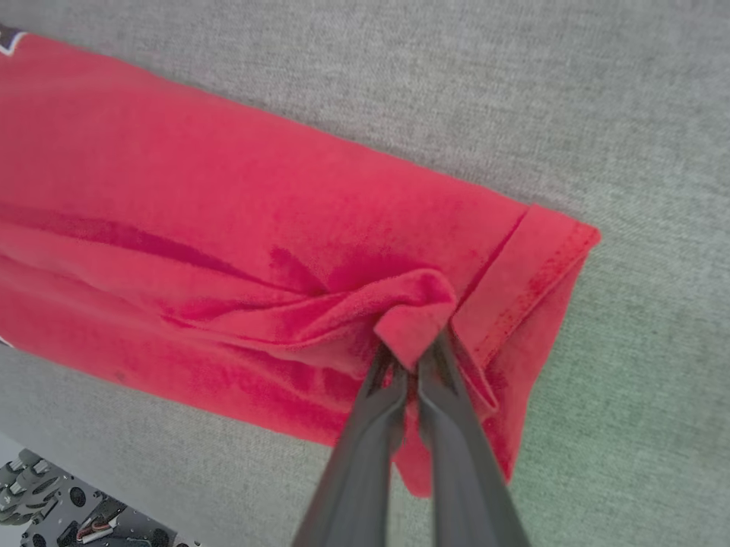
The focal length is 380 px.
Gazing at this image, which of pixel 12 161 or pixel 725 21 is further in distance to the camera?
pixel 12 161

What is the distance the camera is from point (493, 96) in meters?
0.11

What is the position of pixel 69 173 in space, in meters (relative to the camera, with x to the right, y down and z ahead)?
(-0.103, -0.035, 0.143)

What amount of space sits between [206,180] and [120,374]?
8.9cm

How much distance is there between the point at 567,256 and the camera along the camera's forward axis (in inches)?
3.74

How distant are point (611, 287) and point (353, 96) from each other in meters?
0.10

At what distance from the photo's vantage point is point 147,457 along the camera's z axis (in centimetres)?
17.3

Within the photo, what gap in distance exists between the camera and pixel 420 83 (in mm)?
118

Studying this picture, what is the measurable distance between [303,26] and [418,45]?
39 mm

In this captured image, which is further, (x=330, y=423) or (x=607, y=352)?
(x=330, y=423)

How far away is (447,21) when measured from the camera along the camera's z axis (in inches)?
4.56

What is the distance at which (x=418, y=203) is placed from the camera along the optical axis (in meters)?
0.11

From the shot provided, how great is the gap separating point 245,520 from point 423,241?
14.4 centimetres

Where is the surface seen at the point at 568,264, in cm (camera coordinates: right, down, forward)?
(5.4, -0.3, 9.5)

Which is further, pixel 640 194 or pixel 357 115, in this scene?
pixel 357 115

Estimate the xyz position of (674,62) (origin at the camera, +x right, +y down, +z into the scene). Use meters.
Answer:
(0.085, -0.059, 0.097)

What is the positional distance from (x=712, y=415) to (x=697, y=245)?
0.165 feet

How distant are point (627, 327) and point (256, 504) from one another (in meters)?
0.15

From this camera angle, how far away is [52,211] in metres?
0.15

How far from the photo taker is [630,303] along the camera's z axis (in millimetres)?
101

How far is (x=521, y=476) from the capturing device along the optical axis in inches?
4.50
